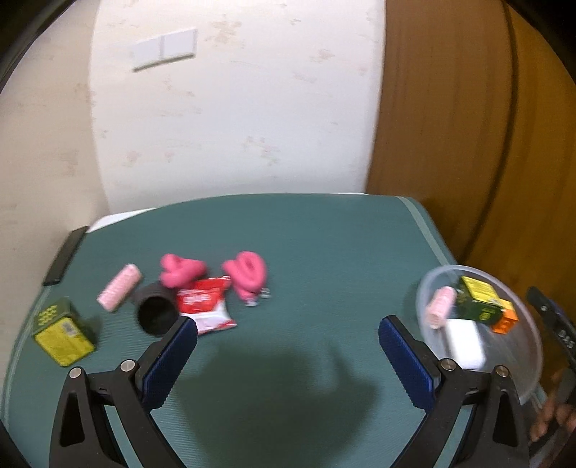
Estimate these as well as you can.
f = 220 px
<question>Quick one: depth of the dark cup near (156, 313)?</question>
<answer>207 millimeters</answer>
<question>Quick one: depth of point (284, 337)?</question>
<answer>212 millimeters</answer>
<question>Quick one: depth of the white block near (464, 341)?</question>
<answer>158 millimeters</answer>
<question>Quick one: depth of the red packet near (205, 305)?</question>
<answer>210 millimeters</answer>
